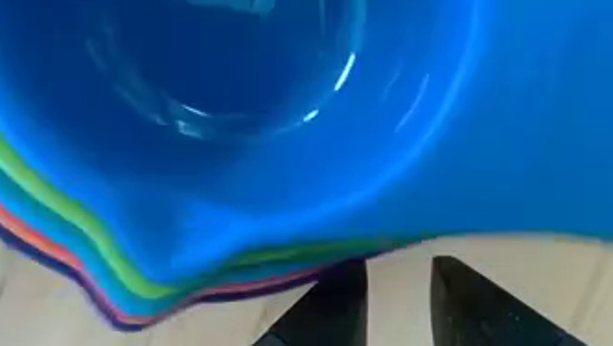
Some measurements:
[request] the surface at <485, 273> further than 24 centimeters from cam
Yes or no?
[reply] no
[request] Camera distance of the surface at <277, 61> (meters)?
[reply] 0.109 meters
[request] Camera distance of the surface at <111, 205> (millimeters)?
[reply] 72 millimeters
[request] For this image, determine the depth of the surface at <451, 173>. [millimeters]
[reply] 75 millimeters
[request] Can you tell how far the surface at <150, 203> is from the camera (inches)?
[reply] 2.9 inches
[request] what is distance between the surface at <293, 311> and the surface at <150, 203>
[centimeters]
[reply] 2.4 centimeters
